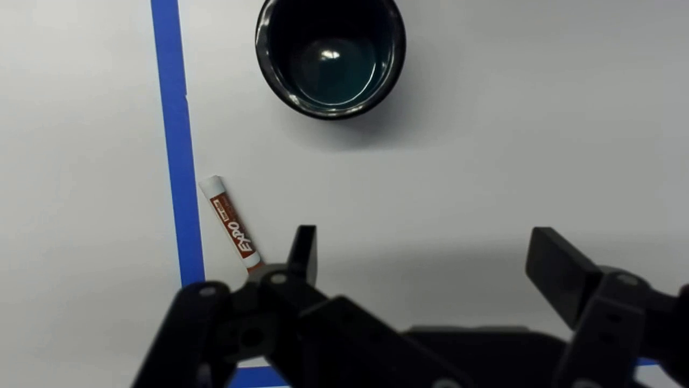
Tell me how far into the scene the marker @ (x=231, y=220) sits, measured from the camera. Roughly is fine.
Depth: 37 cm.

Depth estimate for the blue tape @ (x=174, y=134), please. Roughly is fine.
Roughly 37 cm from the viewpoint.

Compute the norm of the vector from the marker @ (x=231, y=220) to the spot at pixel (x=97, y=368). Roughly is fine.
It's about 22 cm.

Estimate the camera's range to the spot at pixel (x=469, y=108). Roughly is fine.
Roughly 37 cm.

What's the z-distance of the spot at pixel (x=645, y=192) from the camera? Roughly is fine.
About 39 cm from the camera.

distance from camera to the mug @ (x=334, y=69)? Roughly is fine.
The camera is 35 cm from the mug @ (x=334, y=69).

